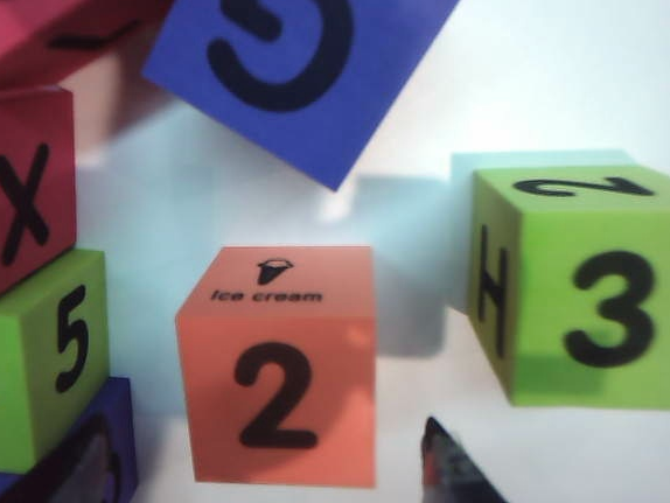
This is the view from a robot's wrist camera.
With respect to the fingers, the lime green block located at x=20, y=362 is located on the left.
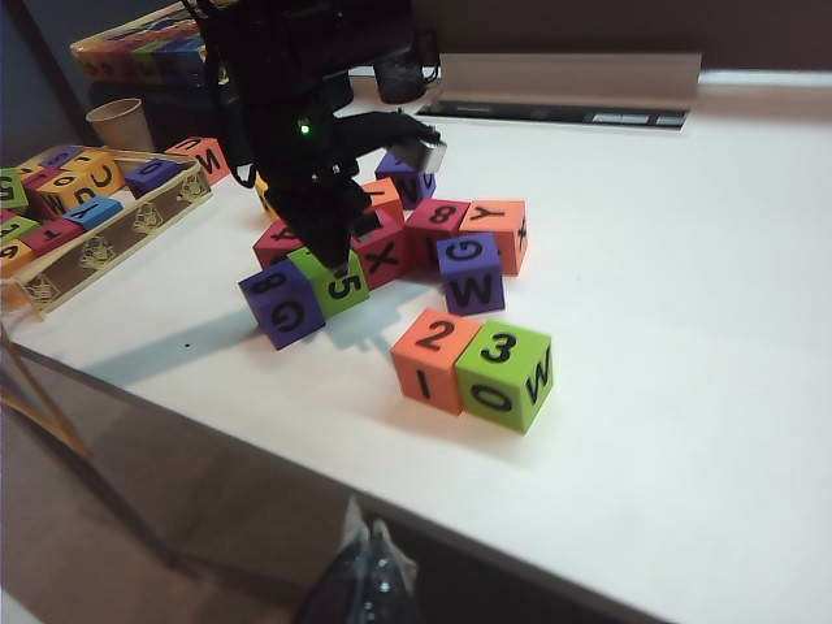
With respect to the fingers, the lime green block located at x=503, y=369 is located on the right.
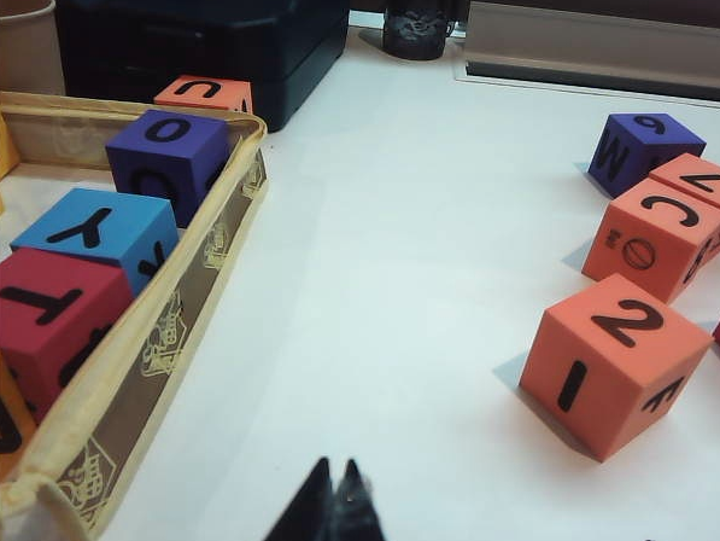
With respect to the fingers, the dark case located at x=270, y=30 is located on the left.
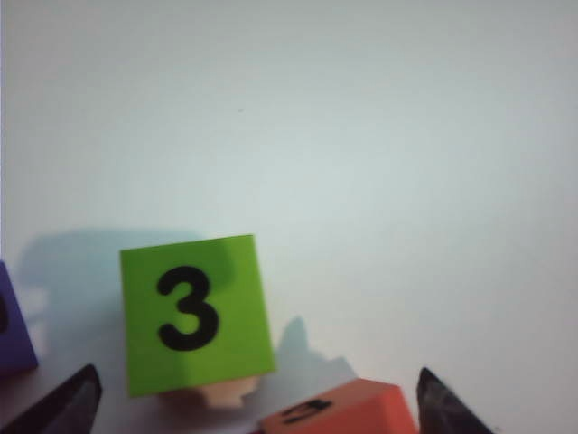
With respect to the fingers, the orange block located at x=362, y=406 is located on the right.
